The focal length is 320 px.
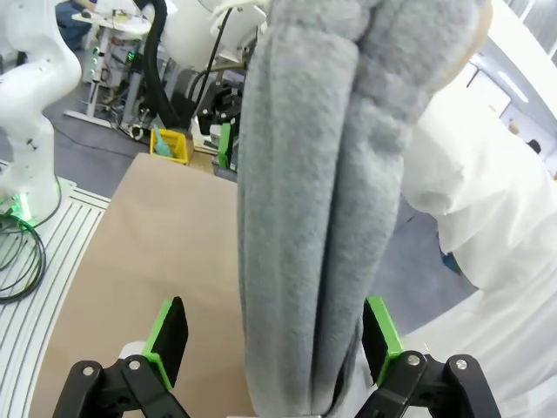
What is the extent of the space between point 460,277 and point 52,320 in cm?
335.4

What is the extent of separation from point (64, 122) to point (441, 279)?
138.03 inches

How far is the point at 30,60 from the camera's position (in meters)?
0.42

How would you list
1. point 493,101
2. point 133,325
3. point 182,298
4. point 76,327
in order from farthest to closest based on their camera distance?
point 493,101, point 182,298, point 133,325, point 76,327

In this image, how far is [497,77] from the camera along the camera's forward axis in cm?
433.3

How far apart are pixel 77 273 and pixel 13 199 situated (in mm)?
312

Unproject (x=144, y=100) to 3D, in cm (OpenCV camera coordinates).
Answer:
(-107.0, -92.2, 223.1)

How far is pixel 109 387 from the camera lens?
83mm

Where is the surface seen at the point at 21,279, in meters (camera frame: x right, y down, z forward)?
(-0.559, 0.136, 0.511)

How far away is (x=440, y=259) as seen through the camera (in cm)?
293.9

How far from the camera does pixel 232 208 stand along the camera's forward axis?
31.31 inches

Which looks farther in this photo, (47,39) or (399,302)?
(399,302)

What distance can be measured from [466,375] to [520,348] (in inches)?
17.33

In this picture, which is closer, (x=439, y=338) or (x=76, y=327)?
(x=76, y=327)

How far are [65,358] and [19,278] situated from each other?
0.981 ft

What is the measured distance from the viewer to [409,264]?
260.6cm

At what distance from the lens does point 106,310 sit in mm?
459

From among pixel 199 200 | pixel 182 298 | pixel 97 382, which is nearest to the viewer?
pixel 97 382

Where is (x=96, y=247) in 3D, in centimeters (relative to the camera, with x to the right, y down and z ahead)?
(-35.0, 5.9, 53.4)

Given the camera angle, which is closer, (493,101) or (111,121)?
(111,121)

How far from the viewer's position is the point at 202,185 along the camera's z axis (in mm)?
811

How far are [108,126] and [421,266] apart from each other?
2931mm

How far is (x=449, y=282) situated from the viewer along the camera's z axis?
2.70 m
